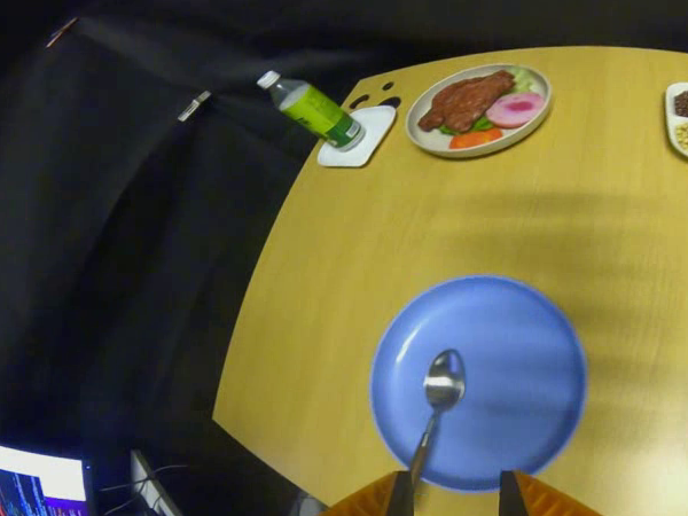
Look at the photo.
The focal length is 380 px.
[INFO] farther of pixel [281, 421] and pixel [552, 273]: Pixel [281, 421].
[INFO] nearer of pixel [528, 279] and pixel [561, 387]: Pixel [561, 387].
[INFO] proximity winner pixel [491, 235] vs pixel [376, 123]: Pixel [491, 235].
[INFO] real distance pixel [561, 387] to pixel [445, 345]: 12 centimetres.
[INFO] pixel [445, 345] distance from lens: 34 centimetres.
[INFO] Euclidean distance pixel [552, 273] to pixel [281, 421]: 39 centimetres.
